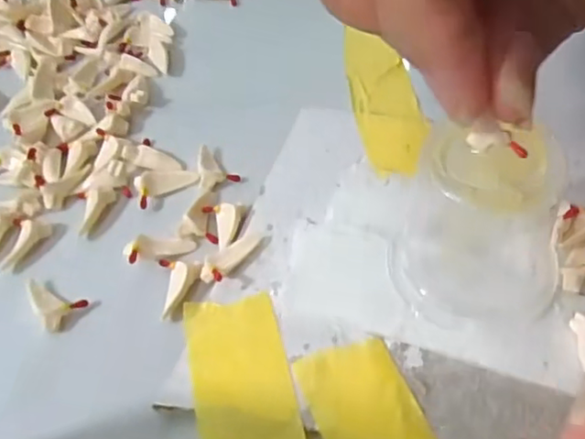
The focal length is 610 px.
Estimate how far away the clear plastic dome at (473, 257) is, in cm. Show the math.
Endpoints: (388, 257), (557, 257)
Real span ≈ 3.9 cm
Span in pixels = 557 - 388 = 169 px
Distance = focal length × real span / span in pixels = 610 × 3.9 / 169 = 14.1 cm
